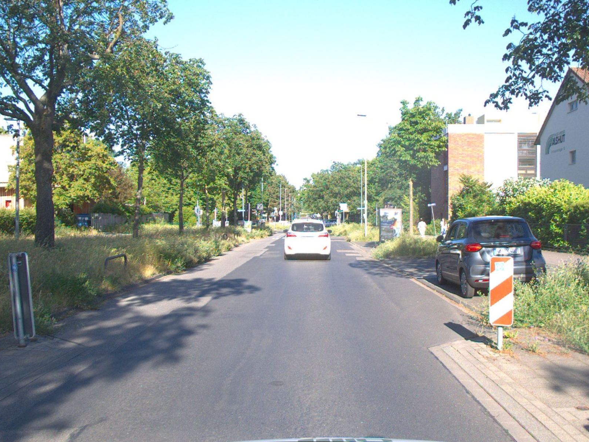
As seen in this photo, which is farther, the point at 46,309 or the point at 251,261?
the point at 251,261

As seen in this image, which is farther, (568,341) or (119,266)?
(119,266)

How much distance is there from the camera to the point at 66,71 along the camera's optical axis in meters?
16.1

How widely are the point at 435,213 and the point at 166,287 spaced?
53.2 m

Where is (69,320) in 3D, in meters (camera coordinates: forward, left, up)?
(9.68, 3.62, -1.52)

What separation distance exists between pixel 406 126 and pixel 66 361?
795 inches

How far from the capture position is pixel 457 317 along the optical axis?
31.4 feet

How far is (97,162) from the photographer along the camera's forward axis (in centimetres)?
3928

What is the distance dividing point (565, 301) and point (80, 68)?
12.2 metres

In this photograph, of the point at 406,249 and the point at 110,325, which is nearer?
the point at 110,325

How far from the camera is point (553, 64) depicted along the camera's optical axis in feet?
34.1

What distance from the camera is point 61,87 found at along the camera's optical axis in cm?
1617

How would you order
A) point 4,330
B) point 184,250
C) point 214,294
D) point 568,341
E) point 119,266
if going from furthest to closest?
point 184,250
point 119,266
point 214,294
point 4,330
point 568,341

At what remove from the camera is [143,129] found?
2259cm

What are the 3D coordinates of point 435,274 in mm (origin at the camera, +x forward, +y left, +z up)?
(16826, -4019, -1441)

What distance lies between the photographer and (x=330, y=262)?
21.1 metres

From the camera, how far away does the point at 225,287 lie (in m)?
13.6

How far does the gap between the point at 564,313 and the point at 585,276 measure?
103 inches

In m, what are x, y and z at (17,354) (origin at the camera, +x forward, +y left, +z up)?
(6.97, 3.20, -1.47)

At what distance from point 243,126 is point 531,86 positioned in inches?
1596

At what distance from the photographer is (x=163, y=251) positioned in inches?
697

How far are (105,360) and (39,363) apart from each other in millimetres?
682

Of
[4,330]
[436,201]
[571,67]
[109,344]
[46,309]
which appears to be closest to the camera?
[109,344]
